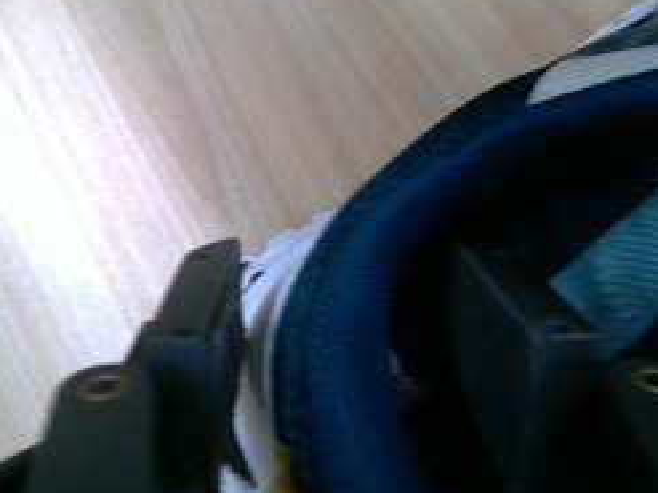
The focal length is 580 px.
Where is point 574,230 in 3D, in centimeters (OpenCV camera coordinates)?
(4.1, -0.3, 9.8)

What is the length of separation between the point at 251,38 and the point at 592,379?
0.451 ft

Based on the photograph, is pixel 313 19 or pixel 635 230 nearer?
pixel 635 230

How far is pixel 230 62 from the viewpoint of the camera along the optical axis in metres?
0.169

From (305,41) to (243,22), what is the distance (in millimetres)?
19

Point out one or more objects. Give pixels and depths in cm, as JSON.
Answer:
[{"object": "padded blue collar", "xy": [363, 323], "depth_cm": 7.7}]

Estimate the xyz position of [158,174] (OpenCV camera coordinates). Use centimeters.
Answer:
(-5.0, -2.1, 16.6)

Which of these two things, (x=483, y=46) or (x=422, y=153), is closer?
(x=422, y=153)

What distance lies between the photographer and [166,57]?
0.169m

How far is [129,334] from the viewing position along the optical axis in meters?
0.161

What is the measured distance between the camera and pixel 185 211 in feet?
0.540

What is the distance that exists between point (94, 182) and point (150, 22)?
5.1 centimetres

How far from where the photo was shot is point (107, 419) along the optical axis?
0.196 ft

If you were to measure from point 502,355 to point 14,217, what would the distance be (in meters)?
0.144

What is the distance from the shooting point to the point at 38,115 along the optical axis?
6.56 inches

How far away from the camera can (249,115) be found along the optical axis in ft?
0.551

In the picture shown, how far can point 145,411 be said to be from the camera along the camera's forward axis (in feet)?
0.201

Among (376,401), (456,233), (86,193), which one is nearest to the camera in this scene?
(376,401)
